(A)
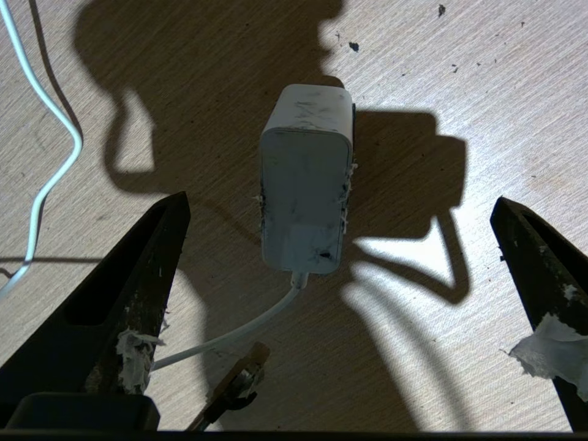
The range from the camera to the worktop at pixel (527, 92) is 6.6 inches.
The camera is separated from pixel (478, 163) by 7.0 inches.
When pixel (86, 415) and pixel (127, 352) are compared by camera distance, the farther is pixel (127, 352).
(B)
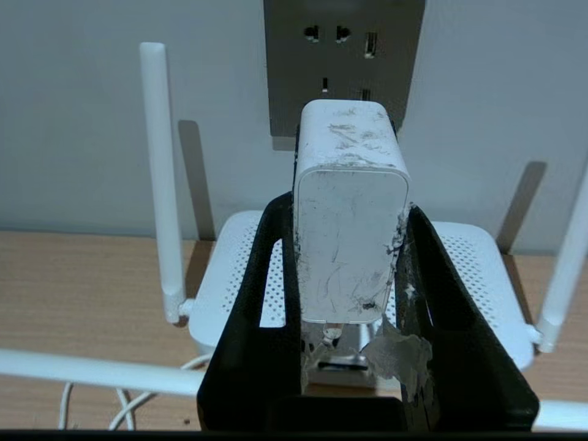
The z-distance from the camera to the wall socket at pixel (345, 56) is 9.3 inches.
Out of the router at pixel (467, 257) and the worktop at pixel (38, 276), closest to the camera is the router.
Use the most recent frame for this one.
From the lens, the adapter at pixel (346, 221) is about 4.1 inches away.
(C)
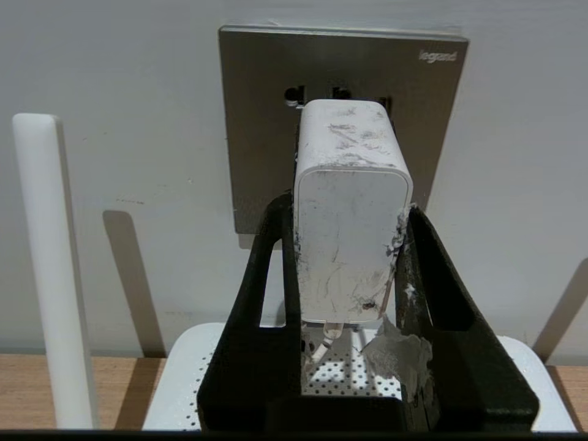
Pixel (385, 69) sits 5.7 inches from the camera.
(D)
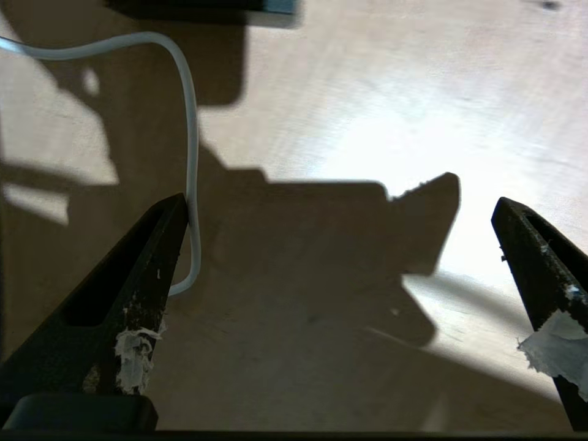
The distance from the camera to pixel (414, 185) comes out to 6.1 inches.
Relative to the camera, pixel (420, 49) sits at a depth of 5.7 inches.
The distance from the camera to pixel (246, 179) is 6.1 inches.
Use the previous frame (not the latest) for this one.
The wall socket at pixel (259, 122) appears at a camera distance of 6.2 inches.
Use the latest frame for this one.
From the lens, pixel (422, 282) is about 6.5 inches away.
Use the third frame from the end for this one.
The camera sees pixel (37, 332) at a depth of 11.6 inches.
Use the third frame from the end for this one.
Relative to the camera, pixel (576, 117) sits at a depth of 11.0 inches.
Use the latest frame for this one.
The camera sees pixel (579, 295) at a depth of 3.1 inches.
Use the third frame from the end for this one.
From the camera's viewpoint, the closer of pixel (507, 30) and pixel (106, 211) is pixel (507, 30).
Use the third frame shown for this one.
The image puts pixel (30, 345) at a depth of 9.9 inches.
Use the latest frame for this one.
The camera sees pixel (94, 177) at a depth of 6.2 inches.
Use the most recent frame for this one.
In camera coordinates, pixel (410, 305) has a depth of 6.5 inches.
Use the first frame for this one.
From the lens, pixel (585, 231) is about 7.0 inches away.
